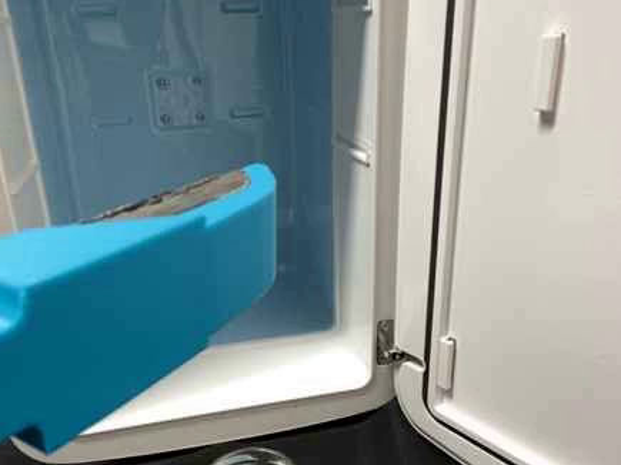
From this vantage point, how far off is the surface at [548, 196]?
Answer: ~311 mm
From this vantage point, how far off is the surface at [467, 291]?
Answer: ~364 mm
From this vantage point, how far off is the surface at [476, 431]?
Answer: ~379 mm
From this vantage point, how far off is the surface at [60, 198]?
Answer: ~523 mm
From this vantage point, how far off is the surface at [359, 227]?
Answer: ~427 mm
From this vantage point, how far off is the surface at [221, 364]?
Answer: ~466 mm
